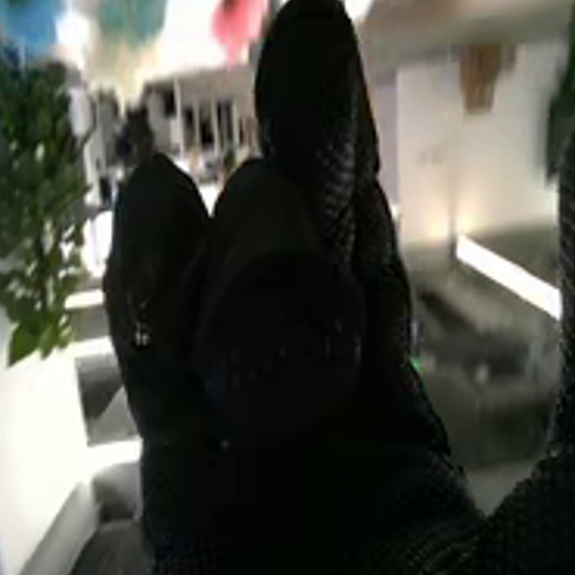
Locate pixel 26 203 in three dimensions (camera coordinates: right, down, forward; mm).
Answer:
(-1662, -300, 2178)

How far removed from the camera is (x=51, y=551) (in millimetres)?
2726

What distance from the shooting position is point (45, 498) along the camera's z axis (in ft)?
8.808

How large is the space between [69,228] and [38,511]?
126.7cm

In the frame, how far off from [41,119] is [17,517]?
159.6 cm

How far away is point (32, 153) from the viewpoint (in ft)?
7.023

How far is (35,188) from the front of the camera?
7.135 feet

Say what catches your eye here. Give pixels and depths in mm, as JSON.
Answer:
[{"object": "leafy green plant", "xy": [29, 194], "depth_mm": 2174}]

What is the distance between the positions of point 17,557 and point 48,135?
170.3cm

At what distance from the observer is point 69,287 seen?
247.5cm

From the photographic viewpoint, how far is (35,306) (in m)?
2.338

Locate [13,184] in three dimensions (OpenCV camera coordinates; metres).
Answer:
(-1.712, -0.361, 2.139)

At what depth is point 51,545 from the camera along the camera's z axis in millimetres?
2729

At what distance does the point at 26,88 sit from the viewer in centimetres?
207.1

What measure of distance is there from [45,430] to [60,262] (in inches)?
33.23
